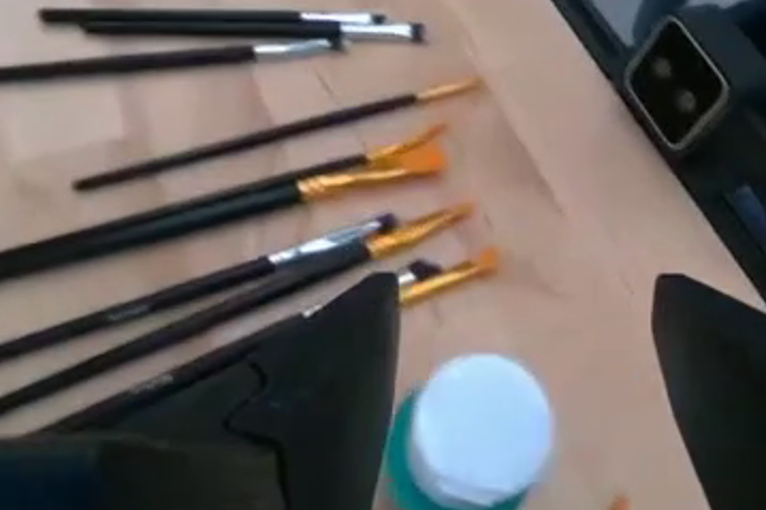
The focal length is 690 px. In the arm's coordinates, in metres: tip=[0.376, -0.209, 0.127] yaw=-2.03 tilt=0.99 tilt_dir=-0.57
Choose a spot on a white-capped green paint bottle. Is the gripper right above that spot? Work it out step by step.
White-capped green paint bottle: pixel (464, 444)
Spot straight below the gripper: (493, 381)
Gap right in the image ~ -0.006 m
Gap up in the image ~ -0.012 m
Image right, in the arm's axes = (cos(yaw), sin(yaw)) = (cos(-2.03), sin(-2.03)) = (-0.443, -0.896)
Image up, in the arm's axes = (-sin(yaw), cos(yaw)) = (0.896, -0.443)
Move = gap right * image right + gap up * image up = -0.006 * (-0.443, -0.896) + (-0.012) * (0.896, -0.443) = (-0.008, 0.011) m
Goal = tip + move = (0.376, -0.209) + (-0.008, 0.011) = (0.368, -0.198) m
Length of the move = sqrt((-0.008)**2 + 0.011**2) = 0.014 m
Lined up (within 0.02 m)? 0.014 < 0.02, so yes
